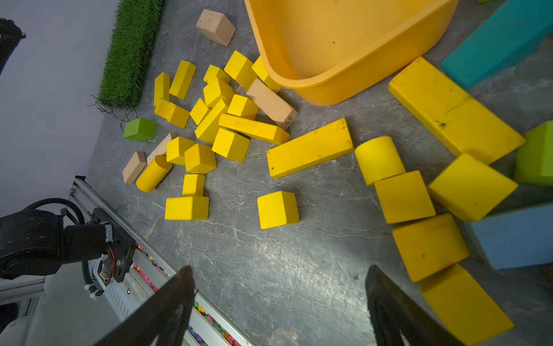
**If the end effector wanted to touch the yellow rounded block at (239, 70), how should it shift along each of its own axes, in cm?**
Shift 5.1cm left, 8.2cm up and 20.8cm forward.

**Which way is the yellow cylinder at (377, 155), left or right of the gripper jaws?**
It's right for the yellow cylinder at (377, 155).

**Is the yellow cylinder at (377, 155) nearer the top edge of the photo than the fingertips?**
Yep.

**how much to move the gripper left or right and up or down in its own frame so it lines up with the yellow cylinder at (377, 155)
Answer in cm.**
Move the gripper 7.7cm right and 2.8cm up.

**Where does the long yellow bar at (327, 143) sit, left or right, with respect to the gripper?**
Right, no doubt.

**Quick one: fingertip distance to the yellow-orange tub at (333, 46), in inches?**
approx 8.7in

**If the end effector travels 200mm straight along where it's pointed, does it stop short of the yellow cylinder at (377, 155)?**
nope

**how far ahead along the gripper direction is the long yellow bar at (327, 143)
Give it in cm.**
That'd be 11.5cm.

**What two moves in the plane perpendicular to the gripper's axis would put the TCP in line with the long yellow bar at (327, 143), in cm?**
You'd move 4.6cm right and 2.5cm up.

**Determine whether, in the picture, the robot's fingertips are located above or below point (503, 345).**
The robot's fingertips appear above point (503, 345) in the picture.

